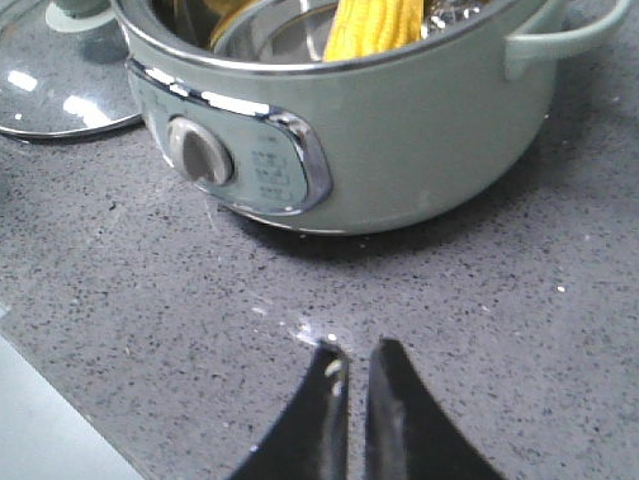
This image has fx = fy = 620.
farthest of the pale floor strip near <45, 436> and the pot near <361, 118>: pale floor strip
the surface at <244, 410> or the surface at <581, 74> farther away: surface at <581, 74>
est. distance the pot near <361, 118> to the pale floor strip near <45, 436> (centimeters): 22
